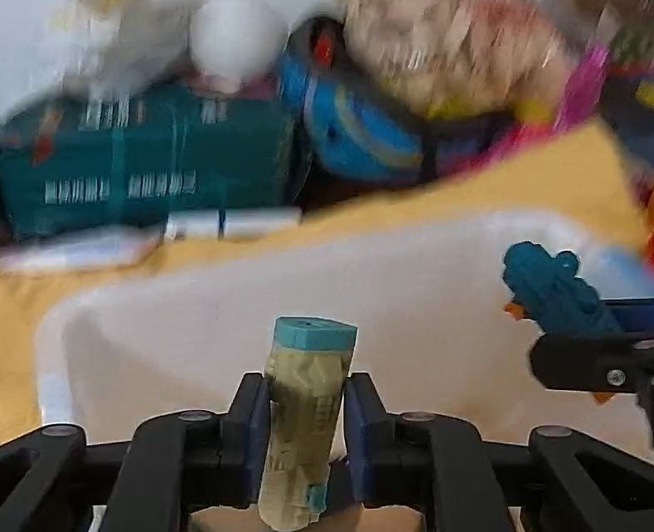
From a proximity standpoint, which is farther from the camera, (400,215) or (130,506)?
(400,215)

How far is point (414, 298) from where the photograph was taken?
11.80 inches

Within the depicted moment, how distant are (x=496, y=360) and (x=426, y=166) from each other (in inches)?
9.46

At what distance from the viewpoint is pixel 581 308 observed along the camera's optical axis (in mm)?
191

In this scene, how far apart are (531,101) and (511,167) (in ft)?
0.329

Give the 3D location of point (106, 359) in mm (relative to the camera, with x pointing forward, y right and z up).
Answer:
(231, -86, -37)

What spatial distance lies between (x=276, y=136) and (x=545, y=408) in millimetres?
305

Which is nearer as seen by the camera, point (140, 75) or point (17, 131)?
point (17, 131)

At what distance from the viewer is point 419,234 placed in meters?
0.284

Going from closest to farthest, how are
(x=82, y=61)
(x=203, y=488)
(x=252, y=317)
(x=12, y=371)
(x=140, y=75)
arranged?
(x=203, y=488), (x=252, y=317), (x=12, y=371), (x=82, y=61), (x=140, y=75)

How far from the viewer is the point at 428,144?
1.743 ft

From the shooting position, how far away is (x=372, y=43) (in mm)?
522

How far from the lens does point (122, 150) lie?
471 millimetres

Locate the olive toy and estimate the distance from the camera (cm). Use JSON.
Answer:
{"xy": [304, 423], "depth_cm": 13.7}

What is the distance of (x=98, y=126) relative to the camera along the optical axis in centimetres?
47.6

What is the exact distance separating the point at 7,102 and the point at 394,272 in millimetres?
393

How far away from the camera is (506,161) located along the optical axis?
50.9cm

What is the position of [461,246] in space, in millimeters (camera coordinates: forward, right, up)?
(295, 65, 9)
